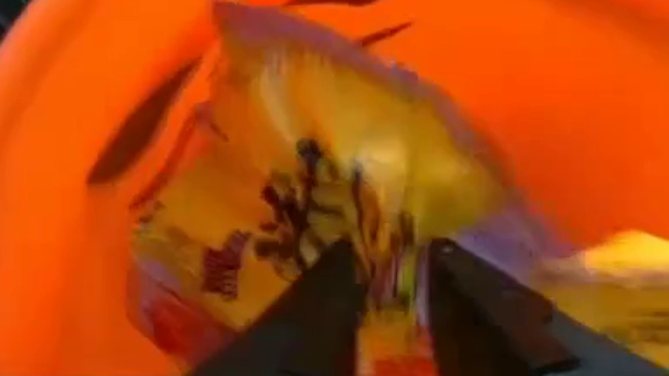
Tell me the distance from the camera to the yellow candy at 337,183. (in centimeters)

10.6cm

How much distance separates the camera from the surface at 438,221 in centimeters?

11.1cm

Camera-to-surface at 422,366 range in centimeters?

11.0cm

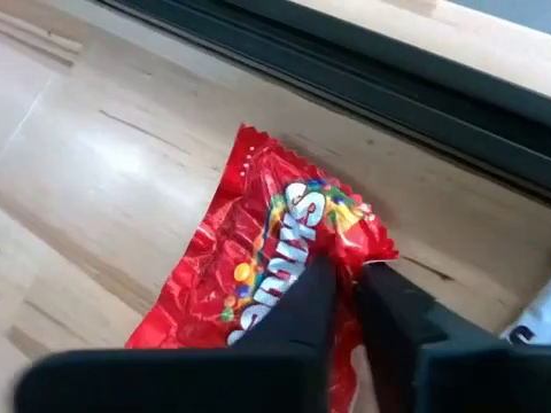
Tell me the distance from the camera to the red candy pack at 274,246. (in centimeters)

10.4cm

How much distance separates the camera from the surface at 493,49 in centimeters?

8.6cm

Camera-to-surface at 268,226 range in centimeters?

10.5cm

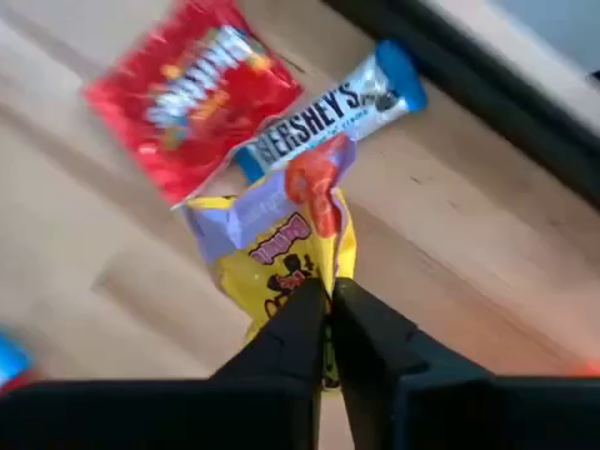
Tell me the distance from the camera to the wooden bench at 34,238. (in centimeters)

20.9cm

How much distance separates the camera from the yellow candy pouch at 281,255 in centimeters?

11.2cm

Camera-to-surface at 165,108 range in centimeters?

19.0cm

